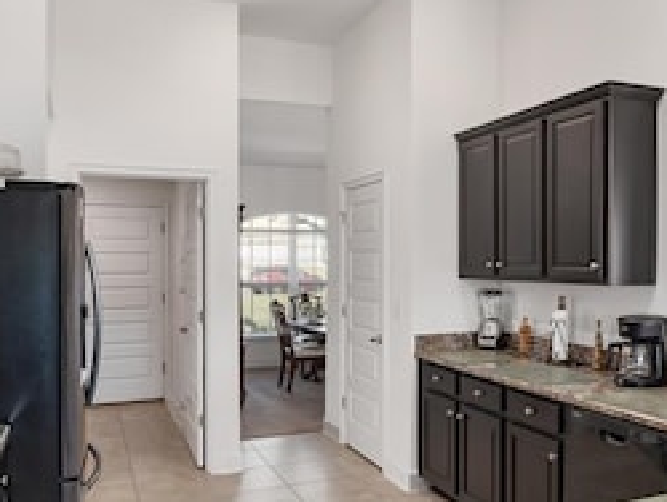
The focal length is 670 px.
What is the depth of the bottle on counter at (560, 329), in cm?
389.3
